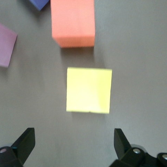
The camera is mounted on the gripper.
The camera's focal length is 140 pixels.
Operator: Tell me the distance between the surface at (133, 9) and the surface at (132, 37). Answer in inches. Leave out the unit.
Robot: 2.0
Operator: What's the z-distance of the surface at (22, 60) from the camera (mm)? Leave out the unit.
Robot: 252
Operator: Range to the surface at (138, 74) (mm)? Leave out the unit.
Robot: 244
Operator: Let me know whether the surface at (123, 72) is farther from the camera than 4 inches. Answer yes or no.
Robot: Yes
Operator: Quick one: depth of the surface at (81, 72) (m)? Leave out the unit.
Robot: 0.188
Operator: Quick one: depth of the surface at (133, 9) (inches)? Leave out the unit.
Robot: 9.4
